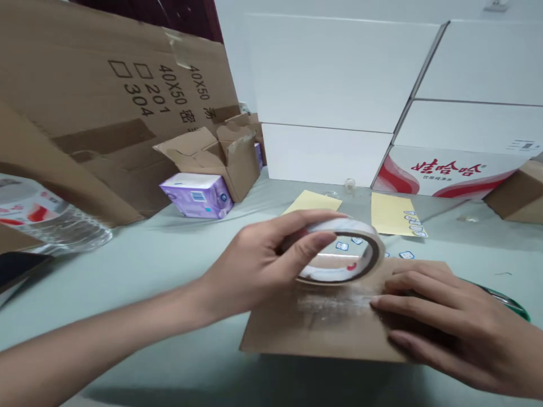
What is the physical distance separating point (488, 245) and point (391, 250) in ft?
0.797

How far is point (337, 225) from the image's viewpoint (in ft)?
0.409

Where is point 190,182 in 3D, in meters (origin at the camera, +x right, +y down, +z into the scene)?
(-0.159, -0.056, 0.415)

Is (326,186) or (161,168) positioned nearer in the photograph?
(161,168)

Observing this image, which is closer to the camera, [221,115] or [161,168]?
[161,168]

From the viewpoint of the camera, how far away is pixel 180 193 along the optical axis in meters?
0.417

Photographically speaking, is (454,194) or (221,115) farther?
(221,115)

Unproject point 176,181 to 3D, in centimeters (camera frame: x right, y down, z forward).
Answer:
(-18.9, -6.2, 42.7)

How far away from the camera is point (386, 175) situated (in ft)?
1.573

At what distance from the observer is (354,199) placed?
18.95 inches

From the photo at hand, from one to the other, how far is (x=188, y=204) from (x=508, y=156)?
2.540 feet

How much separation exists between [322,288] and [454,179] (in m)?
0.562

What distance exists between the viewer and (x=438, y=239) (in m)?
0.338

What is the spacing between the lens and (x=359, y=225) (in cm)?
12.3

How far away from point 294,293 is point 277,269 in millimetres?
88

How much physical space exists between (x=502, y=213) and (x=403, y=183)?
28.7cm

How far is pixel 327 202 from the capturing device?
1.559 feet

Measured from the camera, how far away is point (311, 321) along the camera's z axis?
0.496 ft

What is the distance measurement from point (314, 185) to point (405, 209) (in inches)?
11.41

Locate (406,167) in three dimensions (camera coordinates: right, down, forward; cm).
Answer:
(37.9, -13.7, 43.4)

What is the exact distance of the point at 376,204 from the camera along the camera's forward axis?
462 mm
